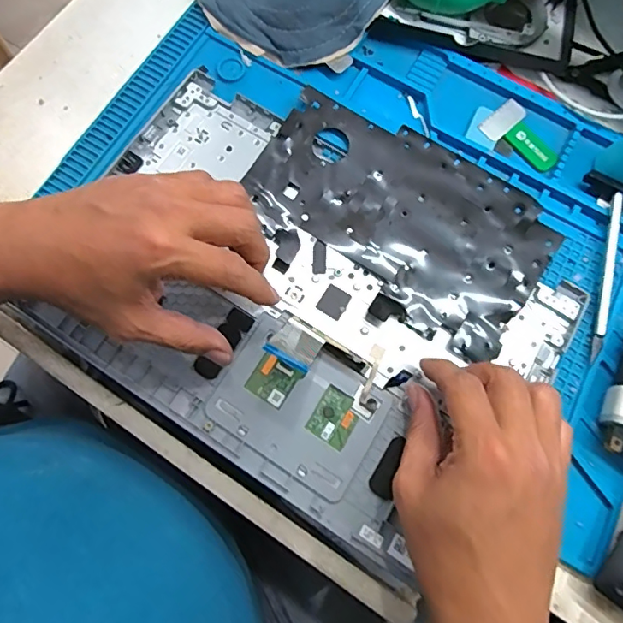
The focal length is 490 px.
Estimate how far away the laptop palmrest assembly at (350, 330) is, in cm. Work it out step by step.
Edges: (154, 99), (556, 367)
True size ~ 36.0 cm
Size in pixels = sqrt((556 - 154)**2 + (367 - 99)**2) = 483 px
Depth = focal length * true size / size in pixels = 490 * 36.0 / 483 = 36.5 cm
